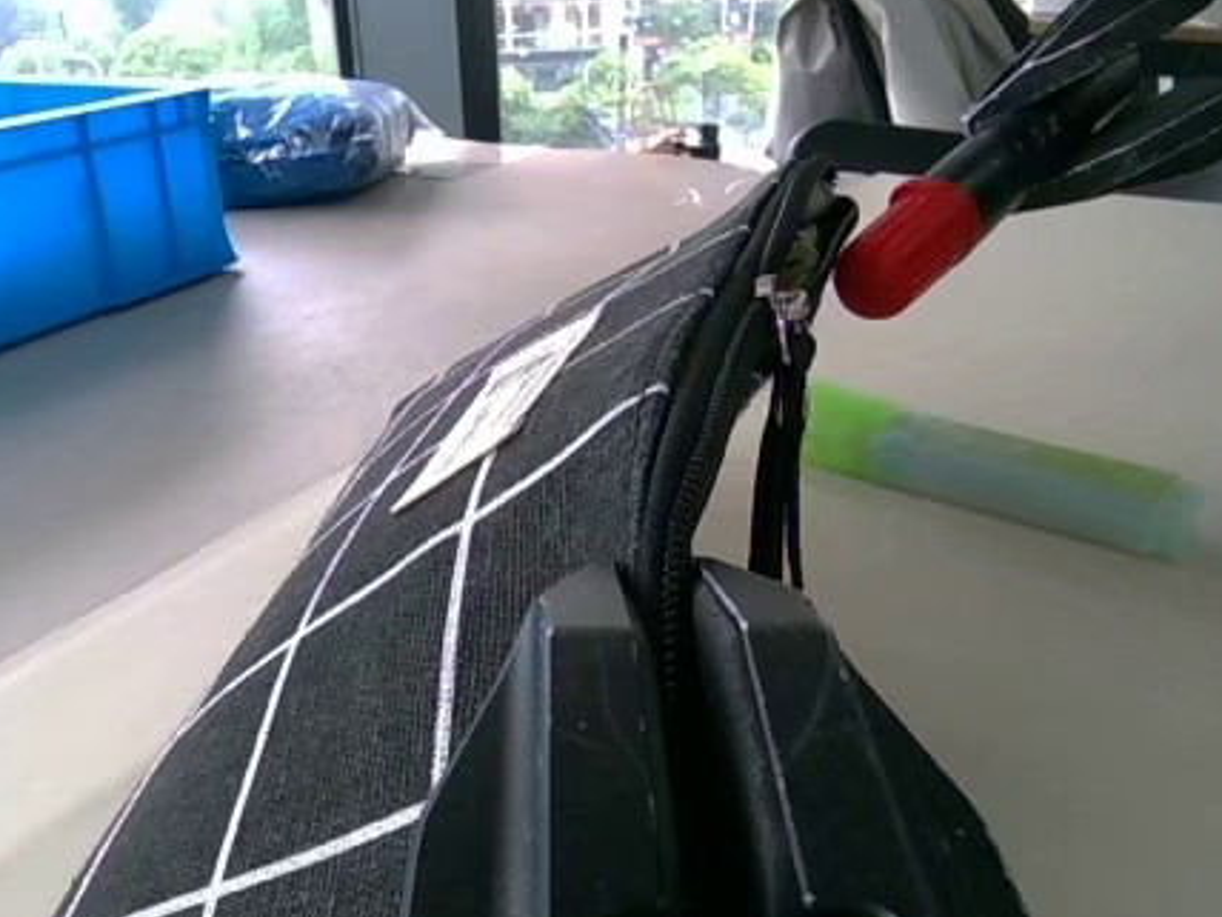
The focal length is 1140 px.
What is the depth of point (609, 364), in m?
0.157
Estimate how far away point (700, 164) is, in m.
0.711
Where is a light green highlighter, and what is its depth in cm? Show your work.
Location: (1057, 489)
Opposite edges: (991, 513), (1011, 438)
Size in pixels = sqrt((1011 - 991)^2 + (513 - 438)^2) = 78 px
Real size ≈ 1.9 cm
Distance from the camera = focal length * real size / size in pixels = 1140 * 1.9 / 78 = 27.8 cm
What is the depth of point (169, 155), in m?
0.499
